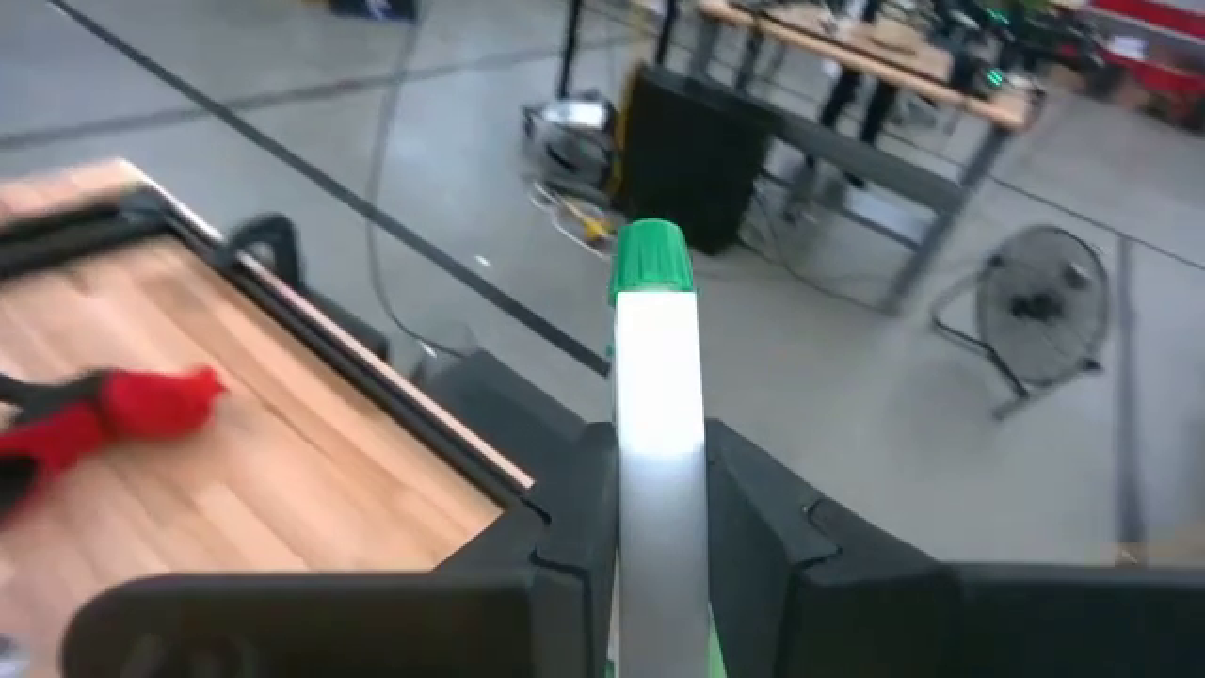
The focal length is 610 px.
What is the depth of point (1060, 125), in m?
5.148
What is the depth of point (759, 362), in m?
2.135
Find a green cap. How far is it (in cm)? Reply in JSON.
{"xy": [650, 266], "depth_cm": 10.6}
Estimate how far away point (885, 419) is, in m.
2.041
